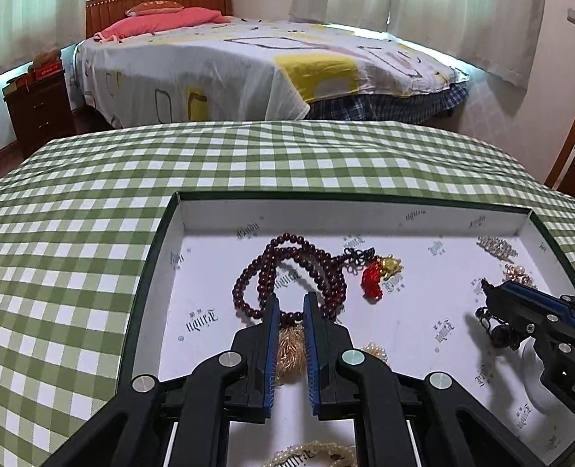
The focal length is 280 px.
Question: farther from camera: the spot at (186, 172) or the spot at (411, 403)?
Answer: spot at (186, 172)

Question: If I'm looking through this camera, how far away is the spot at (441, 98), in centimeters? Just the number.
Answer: 103.2

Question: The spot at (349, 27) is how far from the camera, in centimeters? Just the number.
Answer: 145.2

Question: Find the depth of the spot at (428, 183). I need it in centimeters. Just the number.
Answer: 27.3

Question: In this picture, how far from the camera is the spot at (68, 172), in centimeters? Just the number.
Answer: 25.3

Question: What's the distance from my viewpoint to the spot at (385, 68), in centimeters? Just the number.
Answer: 61.1

